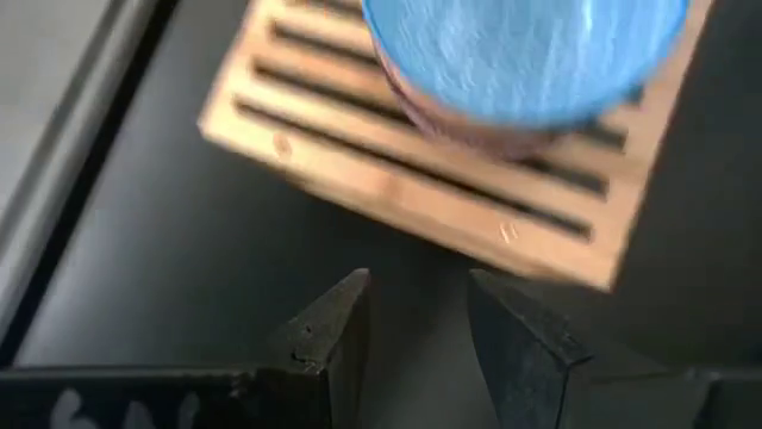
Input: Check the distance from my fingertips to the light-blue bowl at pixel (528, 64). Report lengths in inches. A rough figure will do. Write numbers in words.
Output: Four inches.
